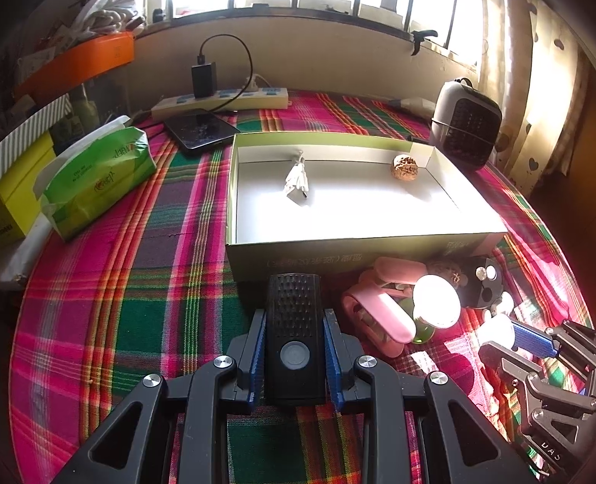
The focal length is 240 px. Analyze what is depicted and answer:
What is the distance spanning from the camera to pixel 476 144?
0.27 meters

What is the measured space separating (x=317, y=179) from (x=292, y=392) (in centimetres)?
18.7

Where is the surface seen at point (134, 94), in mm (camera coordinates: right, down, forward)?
(-380, -358, 381)

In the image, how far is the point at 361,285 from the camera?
134 millimetres

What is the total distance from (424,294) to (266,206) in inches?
5.39

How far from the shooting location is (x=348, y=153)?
0.813ft

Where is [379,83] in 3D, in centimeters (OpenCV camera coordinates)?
(20.6, -40.4, 48.2)

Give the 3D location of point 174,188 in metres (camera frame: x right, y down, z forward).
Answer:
(-0.121, -0.055, 0.209)

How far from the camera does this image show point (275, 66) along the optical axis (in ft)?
1.42

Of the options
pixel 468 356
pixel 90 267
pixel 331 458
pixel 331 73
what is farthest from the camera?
pixel 331 73

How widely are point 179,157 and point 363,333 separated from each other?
26.5 cm

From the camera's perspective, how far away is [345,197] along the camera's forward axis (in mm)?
212

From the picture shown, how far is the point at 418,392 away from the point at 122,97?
2.125 ft

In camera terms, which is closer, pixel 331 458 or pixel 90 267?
pixel 331 458

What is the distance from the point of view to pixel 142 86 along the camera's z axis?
1.238 feet

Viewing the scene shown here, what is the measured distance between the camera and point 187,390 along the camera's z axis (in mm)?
64

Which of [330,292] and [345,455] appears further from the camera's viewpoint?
[330,292]

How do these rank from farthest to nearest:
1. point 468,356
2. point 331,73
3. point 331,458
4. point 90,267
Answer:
point 331,73 → point 90,267 → point 468,356 → point 331,458

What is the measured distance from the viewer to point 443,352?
0.408 feet

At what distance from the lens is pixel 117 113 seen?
1.142ft

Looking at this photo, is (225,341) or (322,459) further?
(225,341)

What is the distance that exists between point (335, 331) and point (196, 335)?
0.269ft

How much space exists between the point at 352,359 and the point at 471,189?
22.9 centimetres
